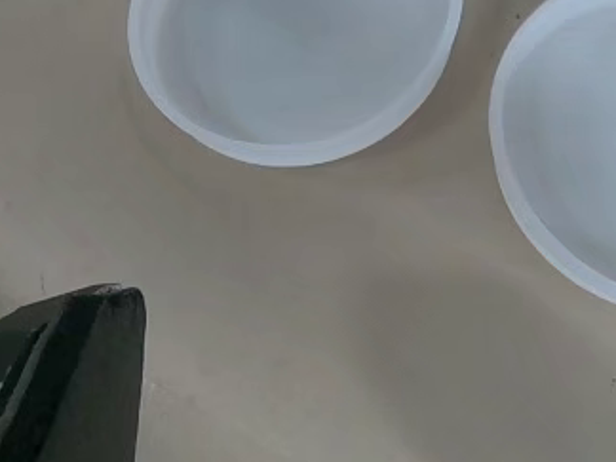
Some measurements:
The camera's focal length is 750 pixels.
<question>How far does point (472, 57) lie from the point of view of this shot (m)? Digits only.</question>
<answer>0.15</answer>
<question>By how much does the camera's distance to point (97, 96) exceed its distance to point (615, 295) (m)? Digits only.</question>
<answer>0.03</answer>
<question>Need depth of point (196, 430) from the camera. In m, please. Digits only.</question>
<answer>0.14</answer>
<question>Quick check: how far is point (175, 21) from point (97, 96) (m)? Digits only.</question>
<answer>0.02</answer>
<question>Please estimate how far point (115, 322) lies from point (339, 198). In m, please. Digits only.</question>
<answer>0.07</answer>
